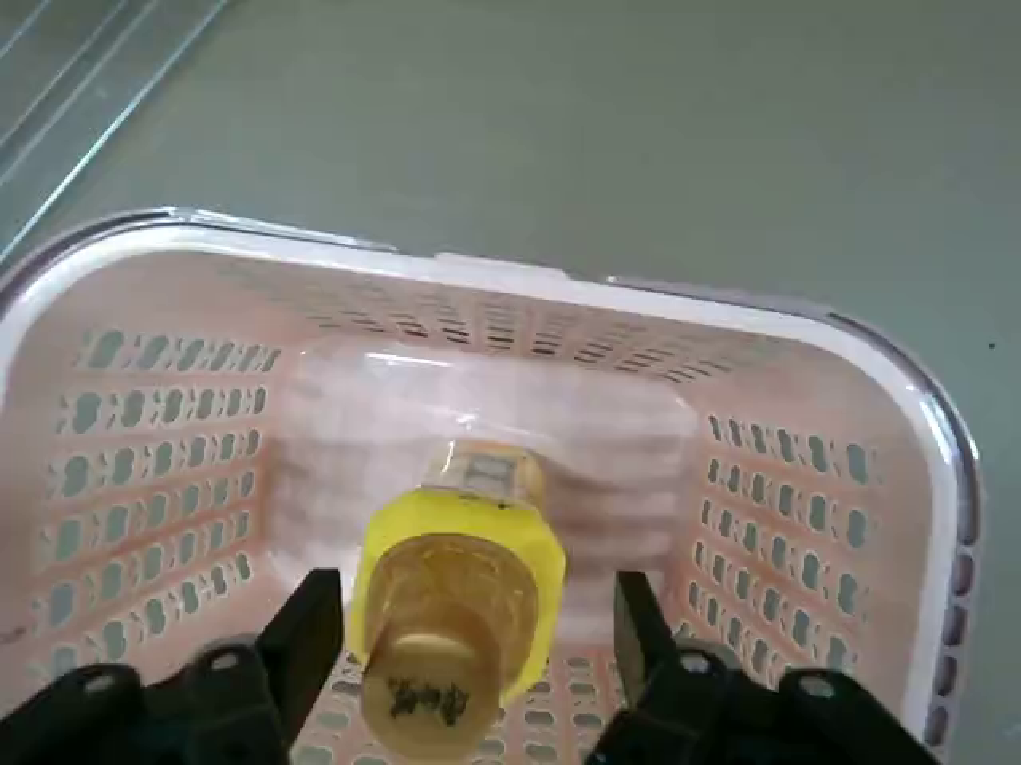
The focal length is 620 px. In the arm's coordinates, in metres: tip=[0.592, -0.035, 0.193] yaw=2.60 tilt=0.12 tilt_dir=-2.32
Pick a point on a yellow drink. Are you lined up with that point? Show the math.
Yellow drink: at (460, 598)
Where the gripper would land: (480, 591)
Gap right in the image ≈ -0.005 m
Gap up in the image ≈ 0.002 m
Image right, in the arm's axes = (cos(yaw), sin(yaw)) = (cos(2.60), sin(2.60)) = (-0.857, 0.516)
Image up, in the arm's axes = (-sin(yaw), cos(yaw)) = (-0.516, -0.857)
Move = gap right × image right + gap up × image up = -0.005 × (-0.857, 0.516) + 0.002 × (-0.516, -0.857) = (0.003, -0.004) m
New position = tip + move = (0.592, -0.035) + (0.003, -0.004) = (0.595, -0.039) m
Distance to move = √(0.003² + (-0.004)²) = 0.005 m
Lined up (within 0.02 m)? 0.005 < 0.02, so yes
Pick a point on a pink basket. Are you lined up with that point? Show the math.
Pink basket: at (830, 341)
Where the gripper would land: (480, 591)
Gap right in the image ≈ 0.100 m
Gap up in the image ≈ 0.065 m
Image right, in the arm's axes = (cos(yaw), sin(yaw)) = (cos(2.60), sin(2.60)) = (-0.857, 0.516)
Image up, in the arm's axes = (-sin(yaw), cos(yaw)) = (-0.516, -0.857)
Move = gap right × image right + gap up × image up = 0.100 × (-0.857, 0.516) + 0.065 × (-0.516, -0.857) = (-0.119, -0.004) m
New position = tip + move = (0.592, -0.035) + (-0.119, -0.004) = (0.473, -0.039) m
Distance to move = √((-0.119)² + (-0.004)²) = 0.119 m
Lined up (within 0.02 m)? 0.119 ≥ 0.02, so no
